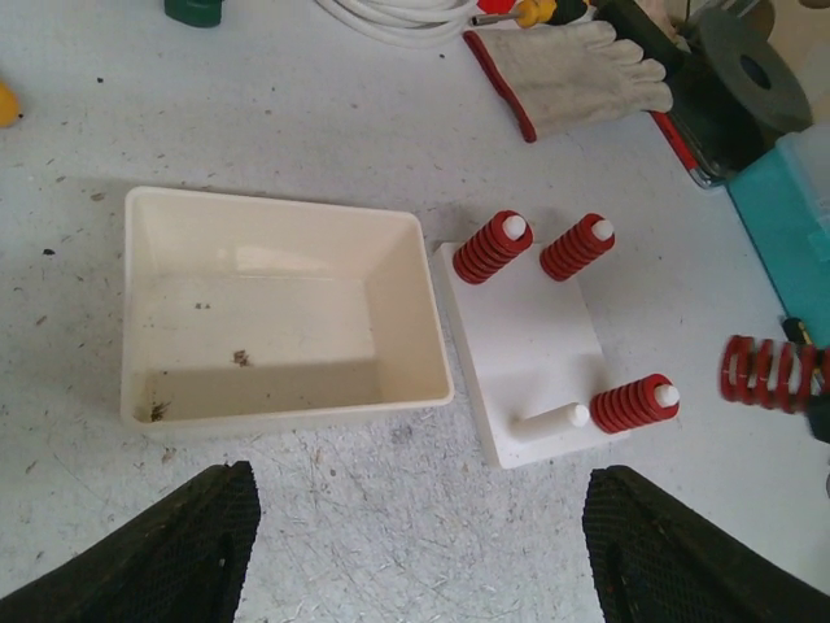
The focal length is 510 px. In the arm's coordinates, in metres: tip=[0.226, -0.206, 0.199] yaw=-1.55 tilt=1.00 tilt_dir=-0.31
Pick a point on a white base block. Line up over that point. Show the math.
White base block: pixel (523, 330)
Where the gripper would land: (256, 546)
Gap right in the image ≈ 0.162 m
Gap up in the image ≈ 0.144 m
Image right, in the arm's axes = (cos(yaw), sin(yaw)) = (cos(-1.55), sin(-1.55)) = (0.021, -1.000)
Image up, in the arm's axes = (-sin(yaw), cos(yaw)) = (1.000, 0.021)
Move = gap right × image right + gap up × image up = 0.162 × (0.021, -1.000) + 0.144 × (1.000, 0.021) = (0.147, -0.159) m
Target = tip + move = (0.226, -0.206) + (0.147, -0.159) = (0.373, -0.365) m
Distance to move = √(0.147² + (-0.159)²) = 0.217 m
Lined up before moving (within 0.02 m)? 0.217 ≥ 0.02, so no
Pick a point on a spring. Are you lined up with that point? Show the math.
Spring: pixel (506, 236)
Where the gripper would land: (256, 546)
Gap right in the image ≈ 0.116 m
Gap up in the image ≈ 0.176 m
Image right, in the arm's axes = (cos(yaw), sin(yaw)) = (cos(-1.55), sin(-1.55)) = (0.021, -1.000)
Image up, in the arm's axes = (-sin(yaw), cos(yaw)) = (1.000, 0.021)
Move = gap right × image right + gap up × image up = 0.116 × (0.021, -1.000) + 0.176 × (1.000, 0.021) = (0.178, -0.112) m
Target = tip + move = (0.226, -0.206) + (0.178, -0.112) = (0.404, -0.318) m
Distance to move = √(0.178² + (-0.112)²) = 0.210 m
Lined up (within 0.02 m)? 0.210 ≥ 0.02, so no
